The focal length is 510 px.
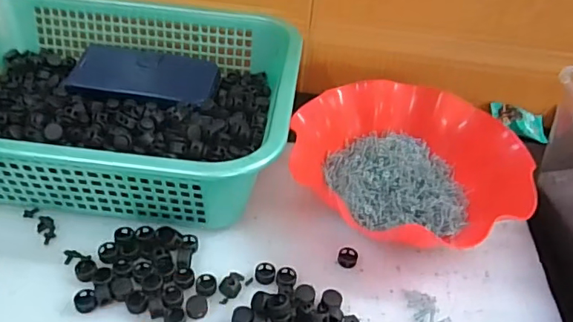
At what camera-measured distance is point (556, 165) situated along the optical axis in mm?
520

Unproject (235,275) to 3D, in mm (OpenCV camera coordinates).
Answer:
(-42, 96, 426)

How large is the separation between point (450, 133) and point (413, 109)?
4.7cm

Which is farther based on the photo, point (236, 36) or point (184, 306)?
point (236, 36)

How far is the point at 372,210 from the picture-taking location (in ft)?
1.587

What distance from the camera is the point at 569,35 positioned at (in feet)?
2.003

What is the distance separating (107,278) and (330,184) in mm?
219

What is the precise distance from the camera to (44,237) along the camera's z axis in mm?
449

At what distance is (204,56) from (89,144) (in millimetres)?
200

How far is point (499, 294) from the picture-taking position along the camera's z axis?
17.59 inches

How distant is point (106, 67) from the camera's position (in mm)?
586

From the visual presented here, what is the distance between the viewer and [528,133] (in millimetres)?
639

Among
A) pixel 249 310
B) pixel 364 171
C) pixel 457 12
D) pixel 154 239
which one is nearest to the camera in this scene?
pixel 249 310

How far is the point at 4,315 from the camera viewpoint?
15.73 inches

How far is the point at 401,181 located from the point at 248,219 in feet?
0.510

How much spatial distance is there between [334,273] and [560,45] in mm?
413

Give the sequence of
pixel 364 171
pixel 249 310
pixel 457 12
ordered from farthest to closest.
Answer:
pixel 457 12, pixel 364 171, pixel 249 310

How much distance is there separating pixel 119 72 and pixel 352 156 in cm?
28.7

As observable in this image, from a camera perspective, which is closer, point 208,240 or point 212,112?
point 208,240

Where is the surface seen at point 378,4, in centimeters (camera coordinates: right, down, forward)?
(11.0, -18.6, 60.7)

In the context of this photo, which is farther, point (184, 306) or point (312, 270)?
point (312, 270)

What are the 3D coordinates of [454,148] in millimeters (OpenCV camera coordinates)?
(183, -14, 556)

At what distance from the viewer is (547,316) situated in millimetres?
430
